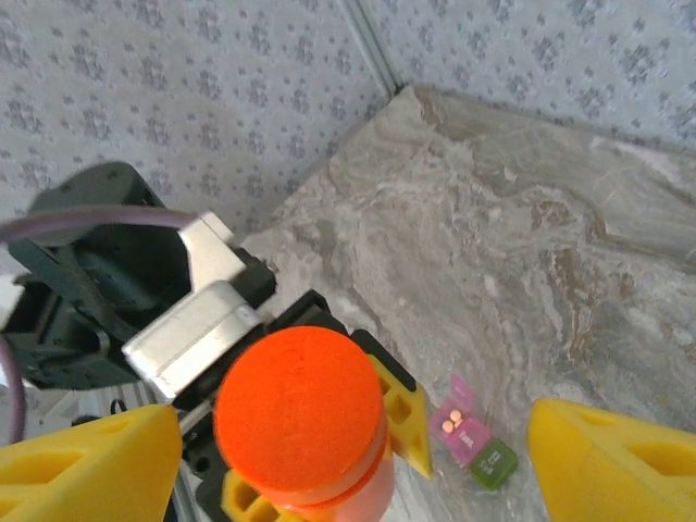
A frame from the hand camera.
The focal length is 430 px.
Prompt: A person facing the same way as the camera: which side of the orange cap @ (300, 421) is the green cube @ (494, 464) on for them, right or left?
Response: Right.

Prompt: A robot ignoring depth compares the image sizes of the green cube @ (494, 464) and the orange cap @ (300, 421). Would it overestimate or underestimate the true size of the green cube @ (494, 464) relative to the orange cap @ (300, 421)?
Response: Underestimate.

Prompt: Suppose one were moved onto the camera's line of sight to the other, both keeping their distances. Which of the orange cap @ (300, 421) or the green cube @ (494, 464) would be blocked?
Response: The green cube.

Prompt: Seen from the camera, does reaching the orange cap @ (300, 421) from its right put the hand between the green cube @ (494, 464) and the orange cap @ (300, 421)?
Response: Yes.

